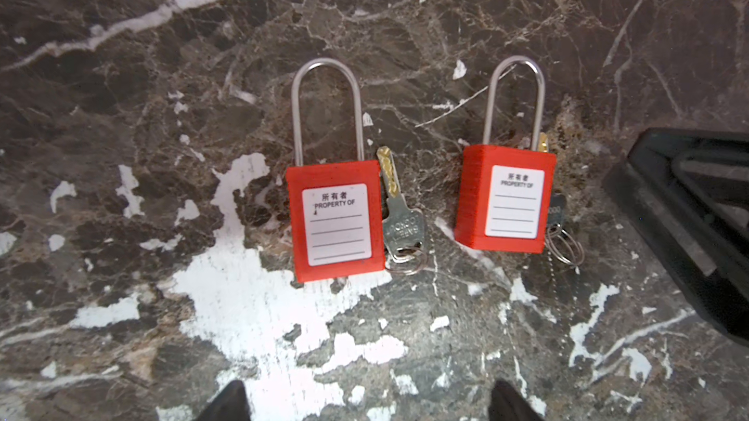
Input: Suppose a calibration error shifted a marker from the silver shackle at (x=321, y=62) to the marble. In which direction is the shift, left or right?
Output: left
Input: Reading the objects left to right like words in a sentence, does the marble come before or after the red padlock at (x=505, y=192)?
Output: before
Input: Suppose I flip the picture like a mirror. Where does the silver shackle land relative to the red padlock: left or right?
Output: right
